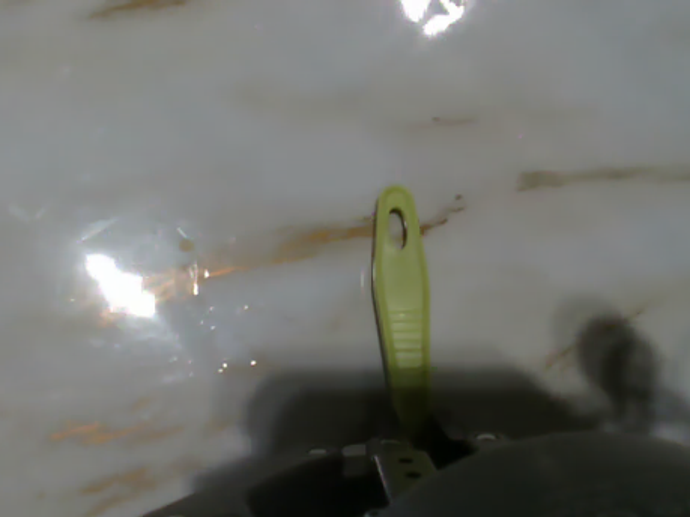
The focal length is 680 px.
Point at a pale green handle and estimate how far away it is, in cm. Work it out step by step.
Location: (402, 302)
Opposite edges: (376, 312), (428, 309)
Size in the image = √((428 - 376)² + (312 - 309)²) = 52 px
True size ≈ 1.7 cm
Distance from the camera = focal length × true size / size in the image = 680 × 1.7 / 52 = 22.2 cm
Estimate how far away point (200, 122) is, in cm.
22.1
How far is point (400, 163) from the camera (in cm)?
22.9
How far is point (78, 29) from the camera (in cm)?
21.8
